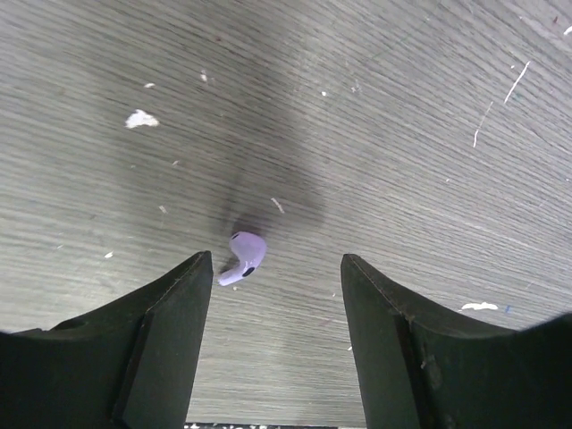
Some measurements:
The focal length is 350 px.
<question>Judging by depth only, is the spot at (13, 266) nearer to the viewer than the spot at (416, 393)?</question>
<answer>no</answer>
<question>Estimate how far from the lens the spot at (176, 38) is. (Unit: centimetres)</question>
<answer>11.2</answer>
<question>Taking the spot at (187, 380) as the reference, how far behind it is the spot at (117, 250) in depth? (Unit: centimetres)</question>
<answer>3.9</answer>
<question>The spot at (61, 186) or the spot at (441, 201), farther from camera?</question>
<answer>spot at (441, 201)</answer>
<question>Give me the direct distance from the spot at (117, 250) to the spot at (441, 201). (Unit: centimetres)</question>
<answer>15.5</answer>
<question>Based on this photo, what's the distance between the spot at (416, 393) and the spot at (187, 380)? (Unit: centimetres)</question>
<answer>7.4</answer>
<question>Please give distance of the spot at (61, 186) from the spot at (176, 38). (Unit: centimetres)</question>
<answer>6.9</answer>
